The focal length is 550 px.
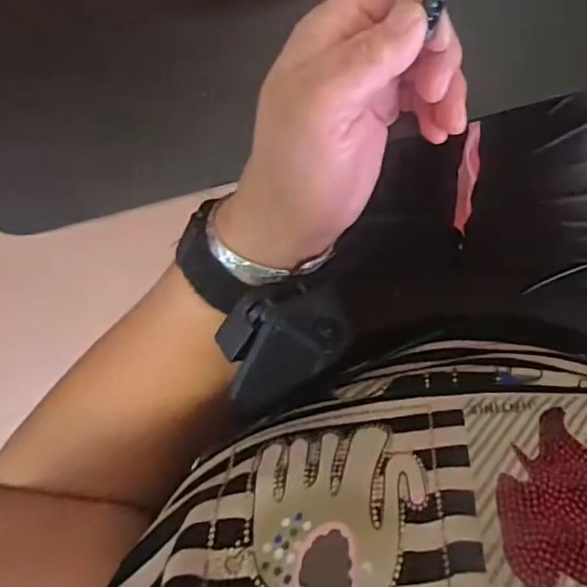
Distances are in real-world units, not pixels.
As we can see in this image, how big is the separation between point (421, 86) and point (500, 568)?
0.175 m

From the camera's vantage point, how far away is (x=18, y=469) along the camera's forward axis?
324mm

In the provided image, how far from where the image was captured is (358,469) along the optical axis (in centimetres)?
22.4

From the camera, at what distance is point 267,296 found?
9.46 inches

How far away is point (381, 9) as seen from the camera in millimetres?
197

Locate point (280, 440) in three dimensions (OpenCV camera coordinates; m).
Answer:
(0.000, 0.054, 0.245)

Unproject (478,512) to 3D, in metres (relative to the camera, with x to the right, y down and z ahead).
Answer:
(0.067, 0.073, 0.202)

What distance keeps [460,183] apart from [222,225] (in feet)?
1.173

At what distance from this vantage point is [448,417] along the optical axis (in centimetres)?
23.3

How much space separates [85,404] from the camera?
316 mm

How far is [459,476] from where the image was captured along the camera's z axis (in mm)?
212

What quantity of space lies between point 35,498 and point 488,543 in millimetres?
221

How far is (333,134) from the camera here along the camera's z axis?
0.198 m

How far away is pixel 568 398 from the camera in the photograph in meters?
0.227

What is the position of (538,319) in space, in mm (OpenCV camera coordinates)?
(162, 16, 345)
